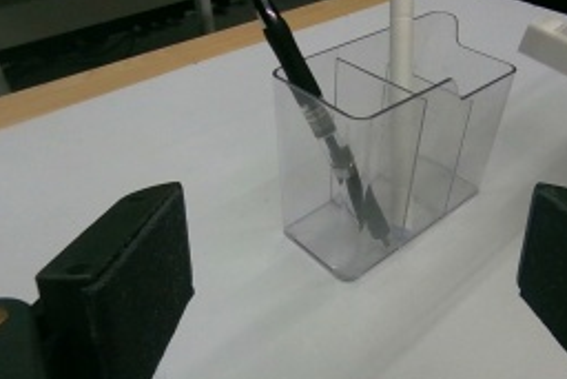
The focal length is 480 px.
Operator: width of the holder @ (377,176)? In inches, please.
Robot: roughly 5.7 inches
Operator: Where along the depth axis is the holder @ (377,176), counting from the camera? In inches, please.
Robot: roughly 8.7 inches
